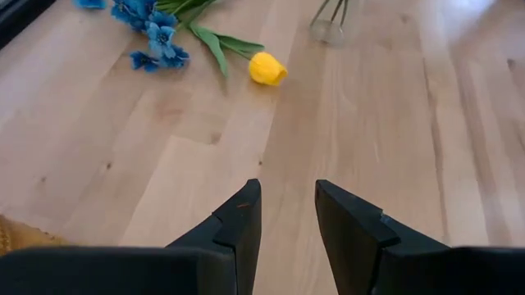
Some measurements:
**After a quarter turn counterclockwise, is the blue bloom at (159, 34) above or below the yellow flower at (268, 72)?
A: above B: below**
B

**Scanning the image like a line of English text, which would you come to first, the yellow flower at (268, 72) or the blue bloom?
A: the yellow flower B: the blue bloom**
B

